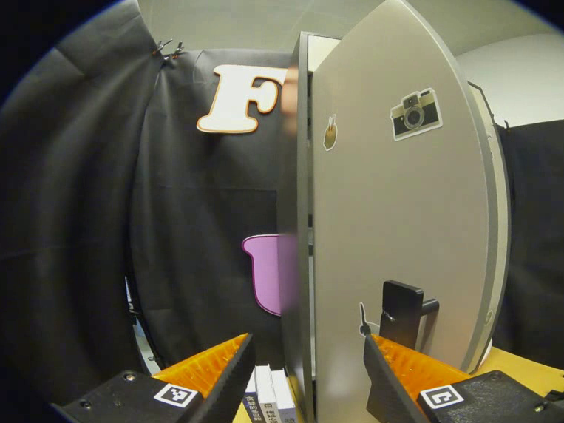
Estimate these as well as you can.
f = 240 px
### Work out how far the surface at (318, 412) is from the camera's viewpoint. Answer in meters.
about 0.285 m

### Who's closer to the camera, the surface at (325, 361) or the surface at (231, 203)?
the surface at (325, 361)

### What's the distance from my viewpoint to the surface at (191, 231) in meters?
about 0.604 m

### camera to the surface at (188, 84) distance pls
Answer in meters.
about 0.596 m

